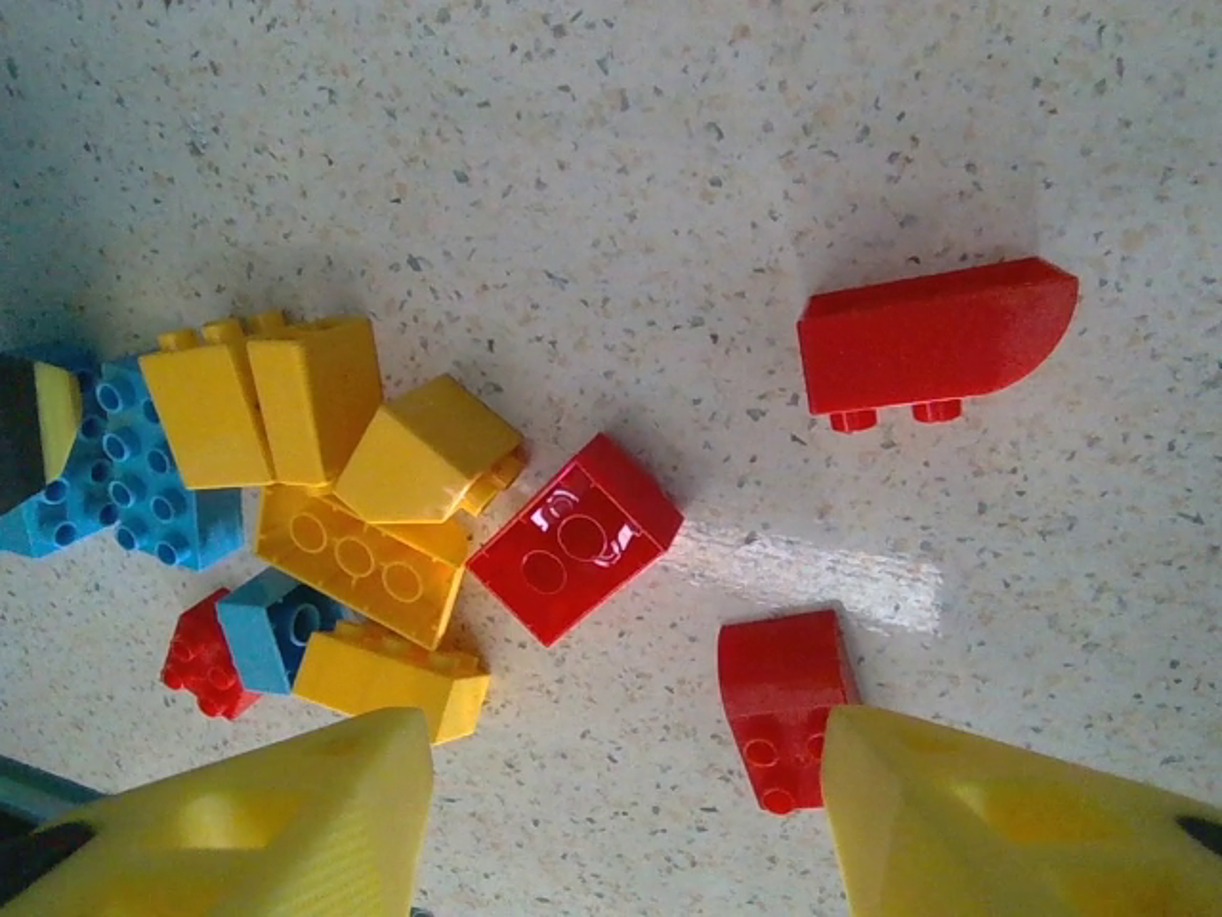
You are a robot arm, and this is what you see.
The overall length of the small red lego at column 783, row 698 works out to 5.0 cm.
Relative to the camera, the square red lego at column 573, row 539 sits at a depth of 18.7 cm.
The small red lego at column 783, row 698 sits 18.8 cm from the camera.
Width-wise, the small red lego at column 783, row 698 comes in at 3.0 cm.
